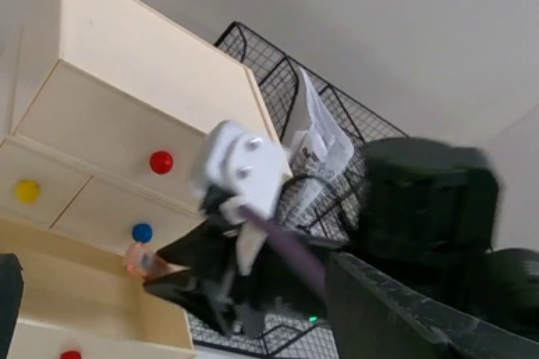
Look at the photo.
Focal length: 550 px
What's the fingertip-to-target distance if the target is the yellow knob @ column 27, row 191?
318 millimeters
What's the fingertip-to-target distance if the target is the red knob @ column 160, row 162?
292 millimeters
